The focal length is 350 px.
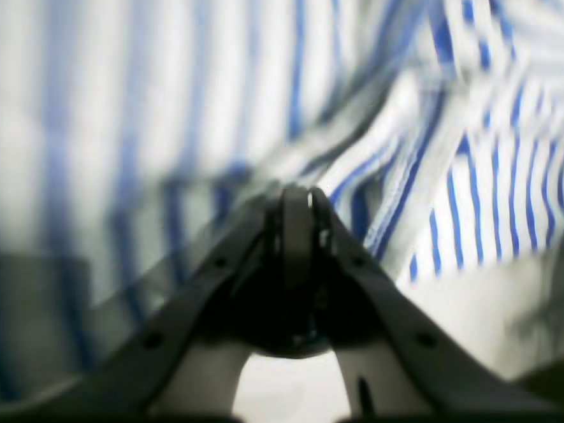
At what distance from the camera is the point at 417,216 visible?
15.2cm

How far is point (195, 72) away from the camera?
12.2 cm

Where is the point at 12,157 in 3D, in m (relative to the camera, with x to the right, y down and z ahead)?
(-0.080, -0.016, 0.105)

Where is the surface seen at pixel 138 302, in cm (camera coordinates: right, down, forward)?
(-4.9, 3.1, 12.0)

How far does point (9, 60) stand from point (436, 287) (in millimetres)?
190

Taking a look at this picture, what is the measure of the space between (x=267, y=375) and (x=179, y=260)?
6.1 centimetres

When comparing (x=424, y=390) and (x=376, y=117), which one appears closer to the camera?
(x=424, y=390)

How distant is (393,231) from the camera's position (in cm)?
14.9

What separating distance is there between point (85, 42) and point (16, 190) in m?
0.050

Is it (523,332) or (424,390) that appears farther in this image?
(523,332)

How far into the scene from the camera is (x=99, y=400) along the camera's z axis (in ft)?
0.170

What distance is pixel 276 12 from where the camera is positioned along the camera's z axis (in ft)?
0.425

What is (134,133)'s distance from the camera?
117mm

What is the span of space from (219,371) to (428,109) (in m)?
0.136

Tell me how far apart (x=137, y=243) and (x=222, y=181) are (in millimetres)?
36

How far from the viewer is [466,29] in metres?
0.155

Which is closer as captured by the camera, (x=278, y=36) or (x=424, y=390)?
(x=424, y=390)

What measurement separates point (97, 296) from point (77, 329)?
1.2cm

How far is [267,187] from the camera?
0.133 m

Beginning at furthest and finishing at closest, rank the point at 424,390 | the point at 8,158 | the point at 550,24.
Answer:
1. the point at 550,24
2. the point at 8,158
3. the point at 424,390

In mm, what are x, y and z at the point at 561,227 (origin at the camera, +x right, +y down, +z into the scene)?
(172, 10, 206)

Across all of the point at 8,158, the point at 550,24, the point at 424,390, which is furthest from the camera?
the point at 550,24

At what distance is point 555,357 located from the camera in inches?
8.56
